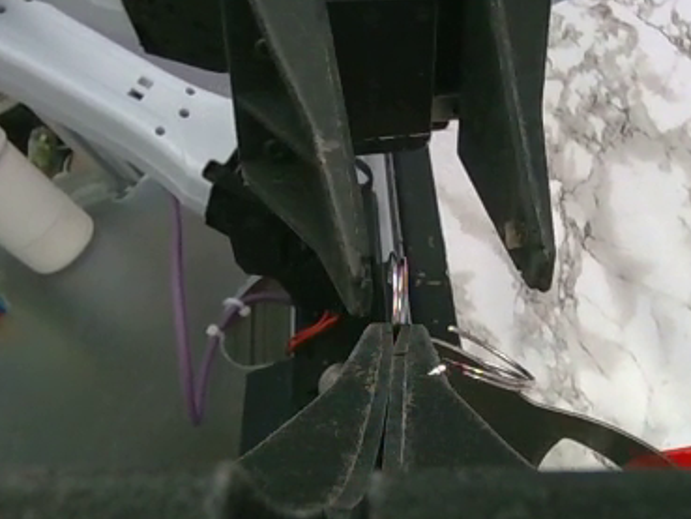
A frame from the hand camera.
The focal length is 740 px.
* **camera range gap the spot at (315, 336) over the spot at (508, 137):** 356 millimetres
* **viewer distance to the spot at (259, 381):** 542 millimetres
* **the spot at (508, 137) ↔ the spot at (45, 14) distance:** 367 millimetres
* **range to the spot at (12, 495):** 36 millimetres
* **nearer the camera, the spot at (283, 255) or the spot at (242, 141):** the spot at (242, 141)
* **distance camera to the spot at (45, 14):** 452 millimetres
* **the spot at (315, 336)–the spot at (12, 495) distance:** 501 millimetres
